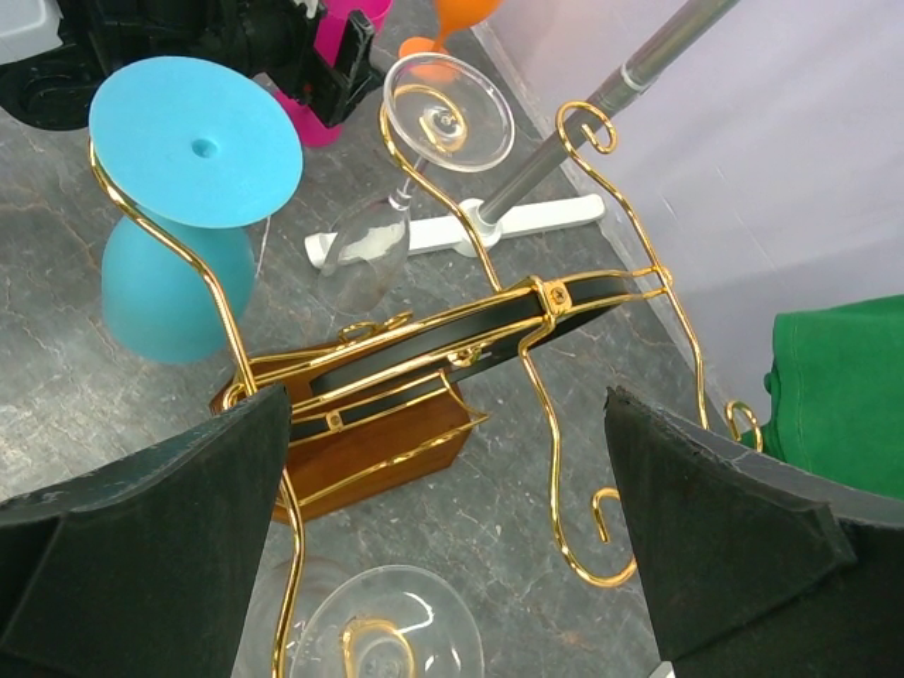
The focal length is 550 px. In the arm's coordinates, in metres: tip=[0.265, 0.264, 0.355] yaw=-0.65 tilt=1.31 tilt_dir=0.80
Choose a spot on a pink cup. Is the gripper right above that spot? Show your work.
Pink cup: at (328, 41)
Where the gripper would land: (272, 511)
Offset right in the image ≈ -0.021 m, ignoring height (the point only appears right of the landing spot because of the viewpoint)
Offset up in the image ≈ 0.332 m
Image right, in the arm's axes = (cos(yaw), sin(yaw)) = (cos(-0.65), sin(-0.65)) = (0.796, -0.605)
Image up, in the arm's axes = (-sin(yaw), cos(yaw)) = (0.605, 0.796)
Move = offset right * image right + offset up * image up = -0.021 * (0.796, -0.605) + 0.332 * (0.605, 0.796) = (0.184, 0.277) m
Goal = tip + move = (0.265, 0.264) + (0.184, 0.277) = (0.449, 0.541) m
Length of the move = sqrt(0.184^2 + 0.277^2) = 0.333 m
Lined up (within 0.02 m)? 0.333 >= 0.02, so no
